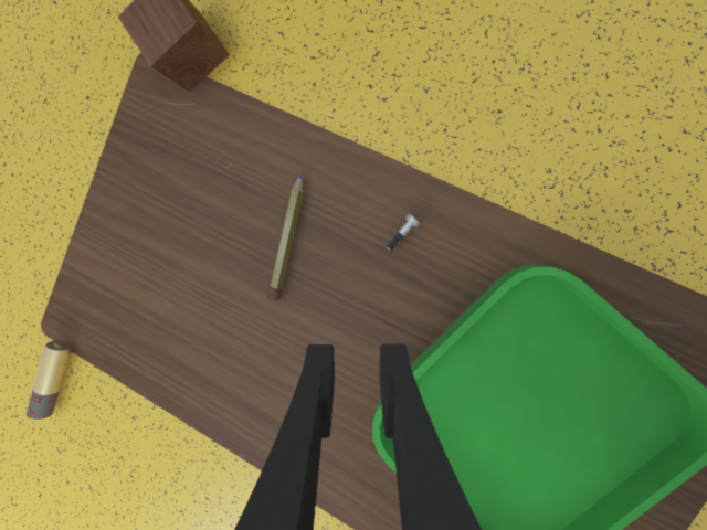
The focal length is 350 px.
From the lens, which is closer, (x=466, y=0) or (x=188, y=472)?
(x=466, y=0)

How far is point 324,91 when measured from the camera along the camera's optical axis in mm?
257

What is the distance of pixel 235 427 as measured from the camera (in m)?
0.28

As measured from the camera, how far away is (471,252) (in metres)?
0.24

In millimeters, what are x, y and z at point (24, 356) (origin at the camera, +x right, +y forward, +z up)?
(-297, 321, -82)

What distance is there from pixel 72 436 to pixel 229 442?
0.503ft

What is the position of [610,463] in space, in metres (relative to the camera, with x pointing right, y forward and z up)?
(0.165, 0.228, -0.127)

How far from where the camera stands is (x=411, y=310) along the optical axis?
0.822 feet

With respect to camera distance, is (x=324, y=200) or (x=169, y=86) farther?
(x=169, y=86)

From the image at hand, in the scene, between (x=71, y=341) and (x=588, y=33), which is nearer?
(x=588, y=33)

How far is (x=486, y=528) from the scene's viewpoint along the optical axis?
244 millimetres

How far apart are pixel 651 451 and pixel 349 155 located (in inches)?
10.80

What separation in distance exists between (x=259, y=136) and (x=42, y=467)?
356mm

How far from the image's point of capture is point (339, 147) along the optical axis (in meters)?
0.26

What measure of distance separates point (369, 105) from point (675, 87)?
7.37 inches

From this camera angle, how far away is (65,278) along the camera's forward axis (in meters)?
0.31

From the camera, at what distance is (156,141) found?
0.931 ft
